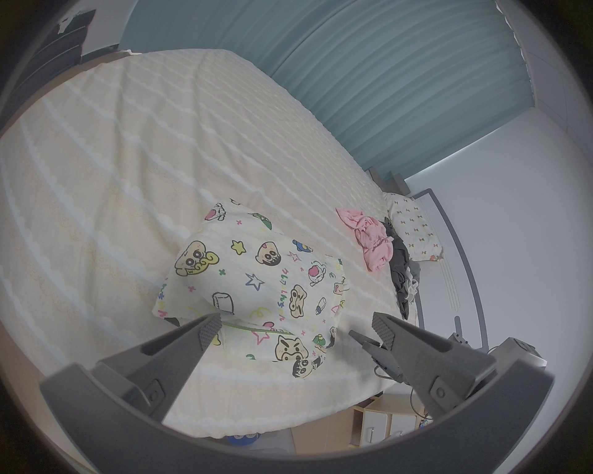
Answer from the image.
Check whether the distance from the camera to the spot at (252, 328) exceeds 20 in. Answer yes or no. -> no
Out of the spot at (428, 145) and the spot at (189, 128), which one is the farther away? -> the spot at (428, 145)
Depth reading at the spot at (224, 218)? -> approx. 8.4 in
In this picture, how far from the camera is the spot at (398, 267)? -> approx. 28.2 in
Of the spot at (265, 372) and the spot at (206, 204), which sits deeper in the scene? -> the spot at (206, 204)
